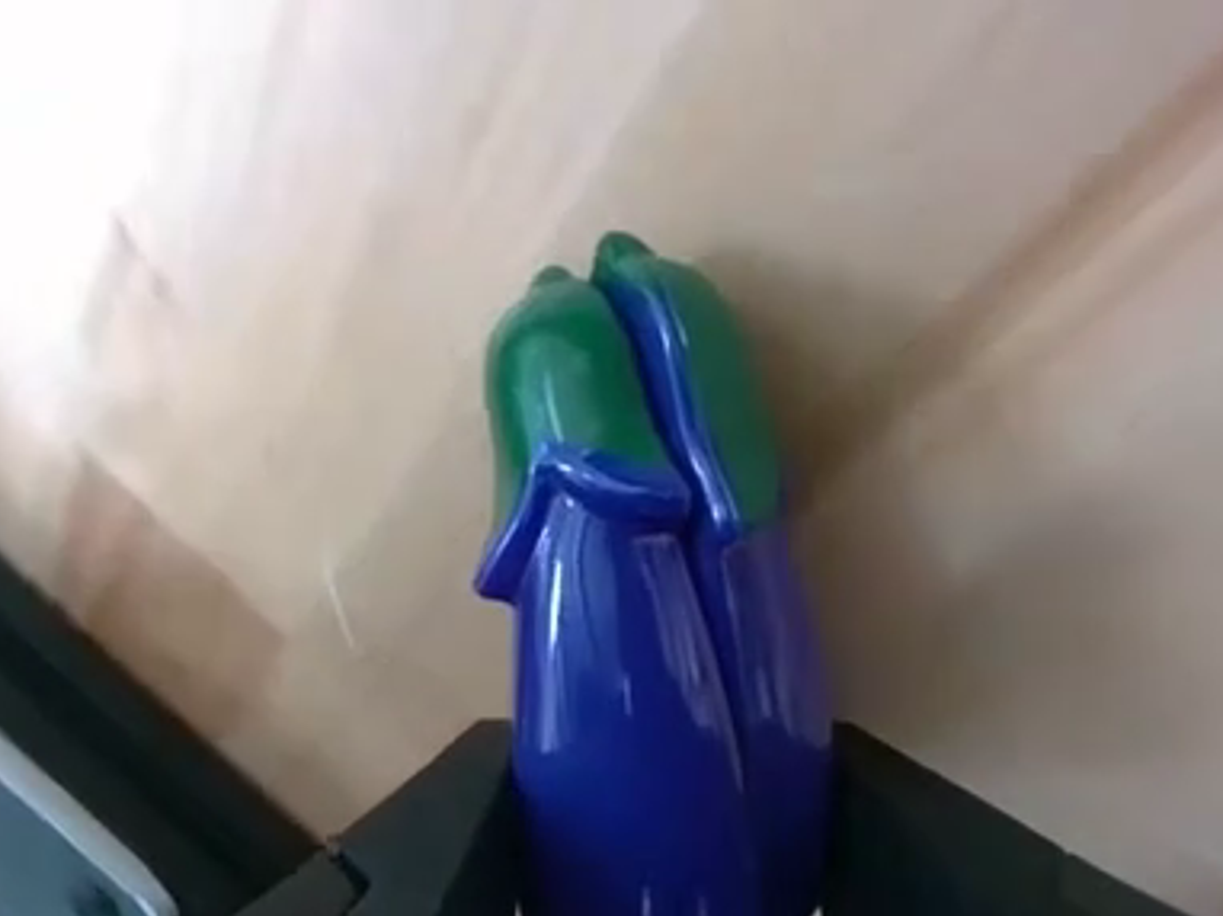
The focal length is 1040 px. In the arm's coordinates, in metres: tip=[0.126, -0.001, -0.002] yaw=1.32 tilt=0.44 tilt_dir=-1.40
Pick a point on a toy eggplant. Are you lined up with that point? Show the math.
Toy eggplant: at (673, 719)
Where the gripper would land: (661, 767)
Error right in the picture ≈ 0.007 m
Error up in the picture ≈ 0.022 m
Picture right, in the arm's axes = (cos(yaw), sin(yaw)) = (cos(1.32), sin(1.32)) = (0.248, 0.969)
Picture up, in the arm's axes = (-sin(yaw), cos(yaw)) = (-0.969, 0.248)
Move = error right × picture right + error up × picture up = 0.007 × (0.248, 0.969) + 0.022 × (-0.969, 0.248) = (-0.020, 0.012) m
Goal = tip + move = (0.126, -0.001) + (-0.020, 0.012) = (0.106, 0.011) m
Distance to move = √((-0.020)² + 0.012²) = 0.023 m
Lined up (within 0.02 m)? 0.023 ≥ 0.02, so no
